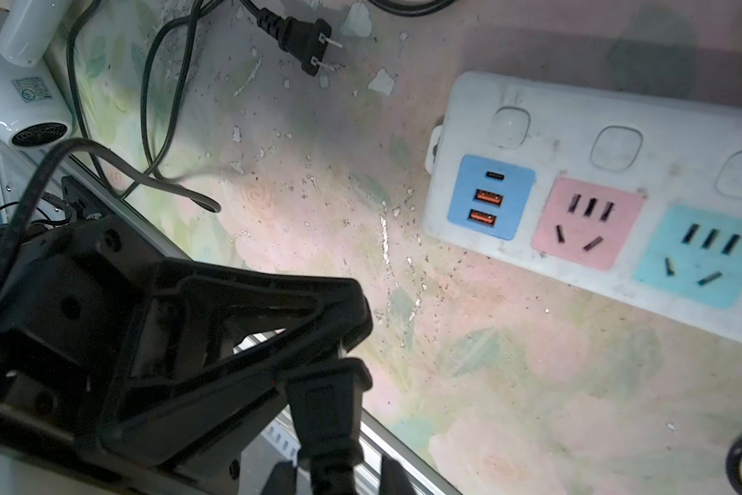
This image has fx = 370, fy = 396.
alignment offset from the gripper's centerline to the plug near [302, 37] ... 16 mm to the left, 102 mm up
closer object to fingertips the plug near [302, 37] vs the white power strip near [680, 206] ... white power strip
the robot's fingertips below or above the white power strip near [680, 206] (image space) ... below
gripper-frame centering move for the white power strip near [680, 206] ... 139 mm to the right, 41 mm up
